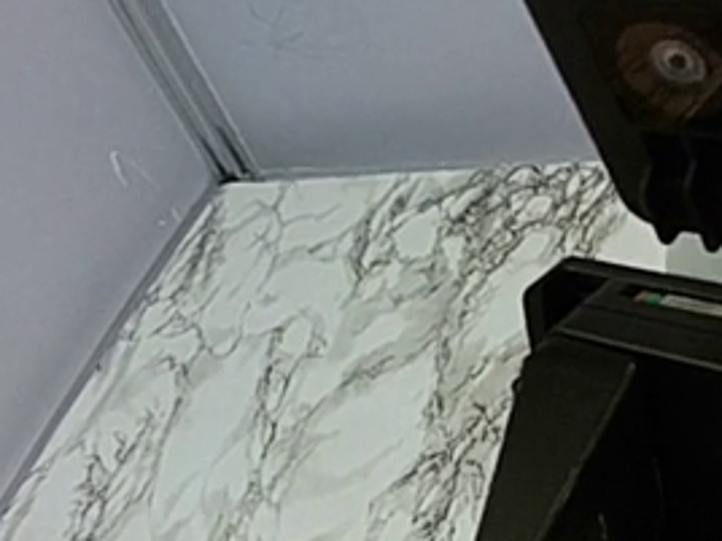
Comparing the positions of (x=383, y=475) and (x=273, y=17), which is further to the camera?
(x=273, y=17)

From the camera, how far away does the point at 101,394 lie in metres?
0.746

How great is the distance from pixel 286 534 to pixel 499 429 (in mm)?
149

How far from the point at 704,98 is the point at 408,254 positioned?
0.597 m

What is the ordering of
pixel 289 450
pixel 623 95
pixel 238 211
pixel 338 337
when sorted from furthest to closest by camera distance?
pixel 238 211, pixel 338 337, pixel 289 450, pixel 623 95

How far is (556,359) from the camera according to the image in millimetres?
146

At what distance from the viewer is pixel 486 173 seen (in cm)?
73.1

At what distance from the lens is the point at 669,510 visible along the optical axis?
151mm

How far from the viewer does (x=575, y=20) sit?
0.104 metres

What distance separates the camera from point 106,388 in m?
0.746

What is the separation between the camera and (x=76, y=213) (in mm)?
798

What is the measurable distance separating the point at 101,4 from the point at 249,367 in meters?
0.377

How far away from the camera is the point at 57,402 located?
2.494 ft

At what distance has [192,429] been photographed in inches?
26.17

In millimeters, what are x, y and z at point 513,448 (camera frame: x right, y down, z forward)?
(23, 27, 137)

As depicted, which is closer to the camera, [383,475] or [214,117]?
[383,475]

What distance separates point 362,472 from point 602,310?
1.424 feet

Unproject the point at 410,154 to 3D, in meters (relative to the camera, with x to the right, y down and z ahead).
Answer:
(0.047, -0.109, 0.851)

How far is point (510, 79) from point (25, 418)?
0.504 m

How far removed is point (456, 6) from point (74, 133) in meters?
0.359

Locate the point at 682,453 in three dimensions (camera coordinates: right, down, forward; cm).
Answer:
(5.3, 3.1, 14.3)

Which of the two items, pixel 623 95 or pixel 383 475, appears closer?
pixel 623 95

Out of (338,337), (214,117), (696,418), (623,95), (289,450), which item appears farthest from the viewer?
(214,117)
